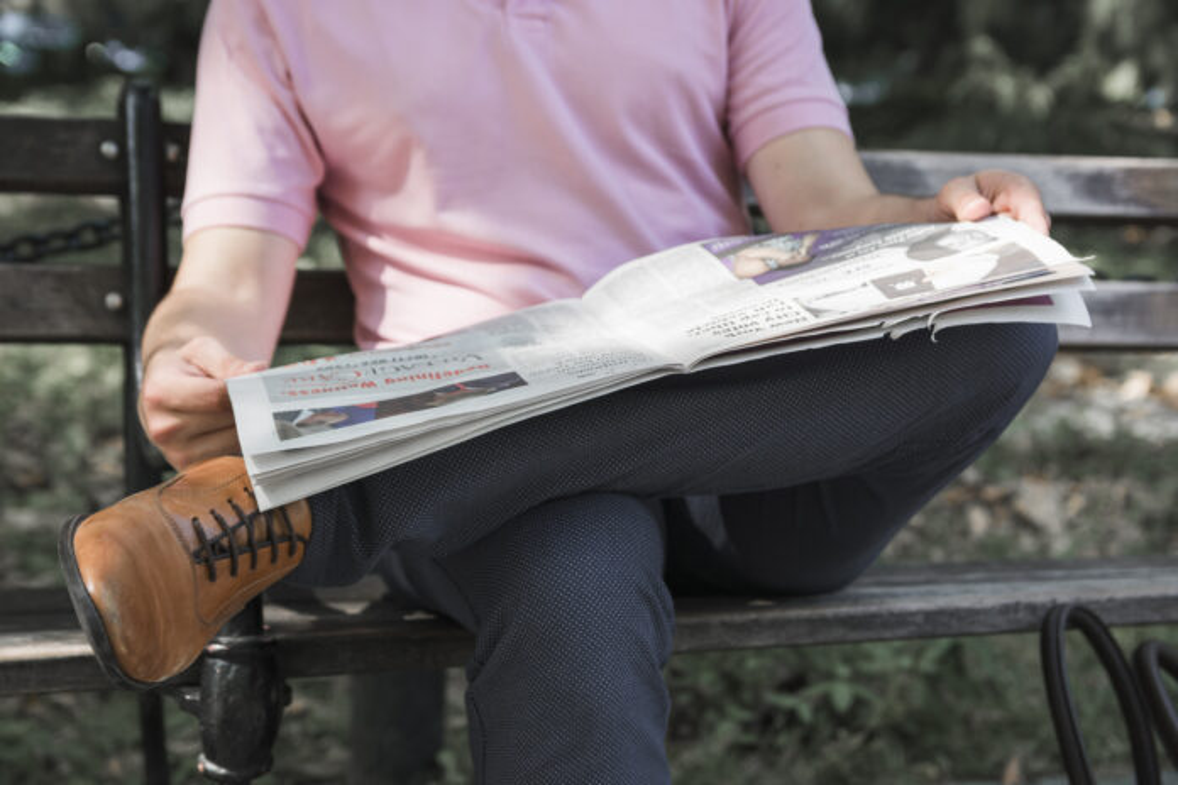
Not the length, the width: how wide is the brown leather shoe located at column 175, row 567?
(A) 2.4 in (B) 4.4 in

B

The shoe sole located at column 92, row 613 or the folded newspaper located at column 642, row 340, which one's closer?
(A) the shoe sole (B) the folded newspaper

A

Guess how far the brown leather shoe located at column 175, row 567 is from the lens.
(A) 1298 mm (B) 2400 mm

A

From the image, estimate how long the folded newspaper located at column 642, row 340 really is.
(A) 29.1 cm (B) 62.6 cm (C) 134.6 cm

B

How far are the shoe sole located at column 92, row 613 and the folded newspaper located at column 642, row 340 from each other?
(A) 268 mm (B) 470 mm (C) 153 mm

B

